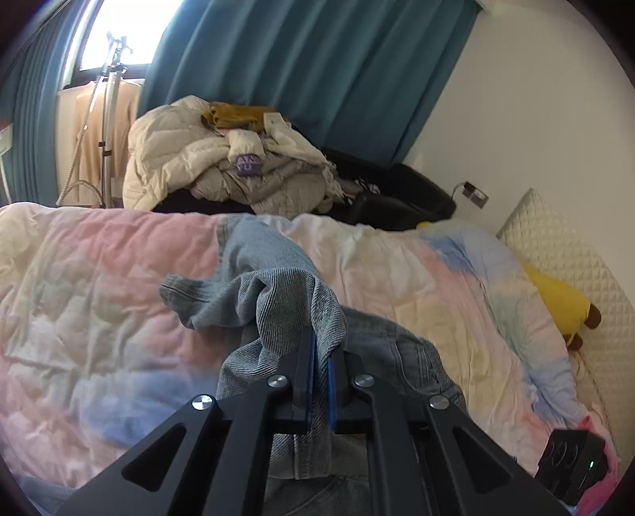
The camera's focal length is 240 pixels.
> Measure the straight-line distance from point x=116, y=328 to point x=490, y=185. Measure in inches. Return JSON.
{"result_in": 62.3}
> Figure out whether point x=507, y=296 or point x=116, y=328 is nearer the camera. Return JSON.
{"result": "point x=116, y=328"}
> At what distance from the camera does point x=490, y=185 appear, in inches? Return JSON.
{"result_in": 41.5}
